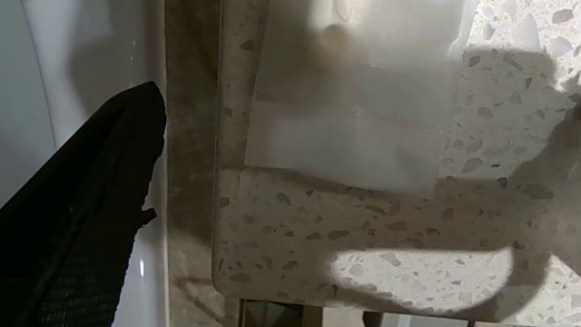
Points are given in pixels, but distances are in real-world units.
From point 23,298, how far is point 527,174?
0.349ft

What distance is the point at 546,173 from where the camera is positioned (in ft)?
0.437

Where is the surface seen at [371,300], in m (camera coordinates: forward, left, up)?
(0.159, -0.022, -0.036)

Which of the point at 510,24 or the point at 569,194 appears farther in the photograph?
the point at 569,194

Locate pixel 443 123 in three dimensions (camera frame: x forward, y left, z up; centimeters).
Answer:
(12.6, -3.3, 0.9)

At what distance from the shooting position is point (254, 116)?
13.2cm

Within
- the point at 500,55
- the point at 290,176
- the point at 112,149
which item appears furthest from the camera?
the point at 290,176

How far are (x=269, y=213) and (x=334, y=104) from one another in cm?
3.5

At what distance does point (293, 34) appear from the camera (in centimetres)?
12.0

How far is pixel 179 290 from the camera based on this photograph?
1.717ft

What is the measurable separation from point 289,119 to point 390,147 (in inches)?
0.93

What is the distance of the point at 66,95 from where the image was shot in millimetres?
390

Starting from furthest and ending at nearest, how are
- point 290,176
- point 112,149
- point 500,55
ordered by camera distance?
1. point 290,176
2. point 500,55
3. point 112,149

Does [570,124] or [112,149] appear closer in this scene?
[112,149]

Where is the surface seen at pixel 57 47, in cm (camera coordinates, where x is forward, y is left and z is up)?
(37.4, 14.4, 7.2)

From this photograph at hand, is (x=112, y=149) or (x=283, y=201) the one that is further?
(x=283, y=201)

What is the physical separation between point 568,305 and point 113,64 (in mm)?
307

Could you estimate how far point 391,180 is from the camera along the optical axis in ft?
0.448

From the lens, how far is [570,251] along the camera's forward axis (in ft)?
0.475

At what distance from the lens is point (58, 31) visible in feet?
1.211

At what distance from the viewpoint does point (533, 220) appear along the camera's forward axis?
0.463ft

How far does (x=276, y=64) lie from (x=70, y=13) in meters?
0.280
